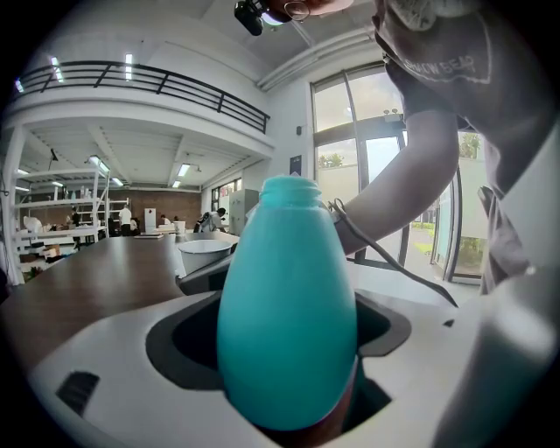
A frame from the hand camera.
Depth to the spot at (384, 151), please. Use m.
1.81
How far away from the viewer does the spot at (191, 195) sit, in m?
5.36
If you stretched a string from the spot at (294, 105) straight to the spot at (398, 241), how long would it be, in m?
3.67
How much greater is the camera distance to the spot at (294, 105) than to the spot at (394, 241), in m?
0.70
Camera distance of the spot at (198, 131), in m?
1.78
